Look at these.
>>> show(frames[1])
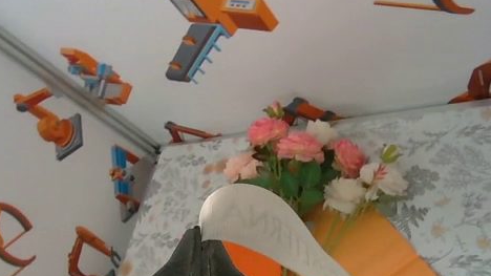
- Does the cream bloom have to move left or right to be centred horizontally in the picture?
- left
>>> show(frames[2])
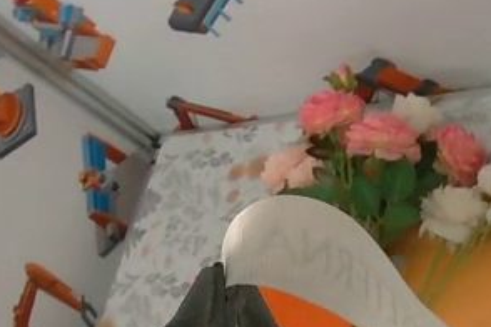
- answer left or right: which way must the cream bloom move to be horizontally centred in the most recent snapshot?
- left
